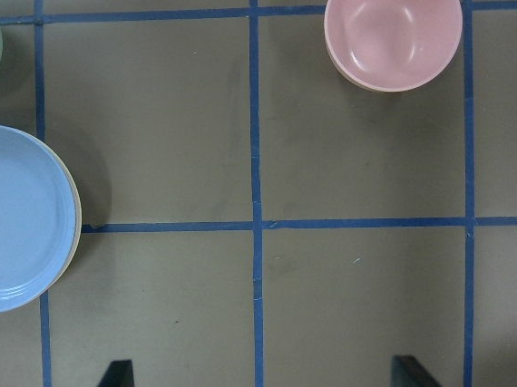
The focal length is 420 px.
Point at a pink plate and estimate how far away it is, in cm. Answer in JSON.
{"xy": [388, 43], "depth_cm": 46.5}
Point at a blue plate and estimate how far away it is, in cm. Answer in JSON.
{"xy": [10, 216], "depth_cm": 47.5}
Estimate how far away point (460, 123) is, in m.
0.47
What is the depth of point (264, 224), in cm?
47.9
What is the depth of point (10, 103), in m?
0.48
